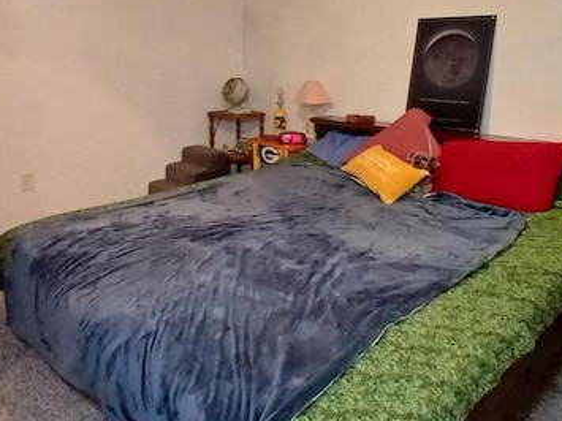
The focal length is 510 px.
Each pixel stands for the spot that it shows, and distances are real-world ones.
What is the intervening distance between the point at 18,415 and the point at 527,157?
2.58 m

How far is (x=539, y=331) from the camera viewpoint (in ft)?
5.82

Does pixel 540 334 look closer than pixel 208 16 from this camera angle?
Yes

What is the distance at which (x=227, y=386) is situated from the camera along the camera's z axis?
4.40ft

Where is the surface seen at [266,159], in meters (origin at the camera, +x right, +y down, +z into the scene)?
(-0.11, -0.40, 3.81)

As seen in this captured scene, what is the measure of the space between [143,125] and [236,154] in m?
0.77

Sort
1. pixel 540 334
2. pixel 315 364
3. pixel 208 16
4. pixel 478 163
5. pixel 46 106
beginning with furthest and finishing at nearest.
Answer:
pixel 208 16, pixel 46 106, pixel 478 163, pixel 540 334, pixel 315 364

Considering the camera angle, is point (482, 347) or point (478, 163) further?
point (478, 163)

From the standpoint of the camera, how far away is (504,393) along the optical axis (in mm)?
1828

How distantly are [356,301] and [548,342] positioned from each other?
3.27 feet

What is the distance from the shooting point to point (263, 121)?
430 cm

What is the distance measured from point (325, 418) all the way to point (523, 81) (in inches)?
94.7

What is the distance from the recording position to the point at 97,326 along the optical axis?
1667 mm

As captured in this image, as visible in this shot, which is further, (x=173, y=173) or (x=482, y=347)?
(x=173, y=173)

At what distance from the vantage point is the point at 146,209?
2495 mm

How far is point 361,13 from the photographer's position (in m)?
3.45

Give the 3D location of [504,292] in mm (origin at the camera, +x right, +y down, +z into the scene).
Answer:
(761, 268, 1847)

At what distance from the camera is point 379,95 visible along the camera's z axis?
11.5ft

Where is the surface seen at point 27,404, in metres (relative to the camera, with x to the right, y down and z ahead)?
(-1.00, 0.75, 2.07)

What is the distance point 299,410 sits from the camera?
1276 millimetres

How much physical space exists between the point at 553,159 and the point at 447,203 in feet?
1.83

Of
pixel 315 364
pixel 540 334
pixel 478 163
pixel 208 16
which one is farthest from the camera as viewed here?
pixel 208 16

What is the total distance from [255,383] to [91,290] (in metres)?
0.78
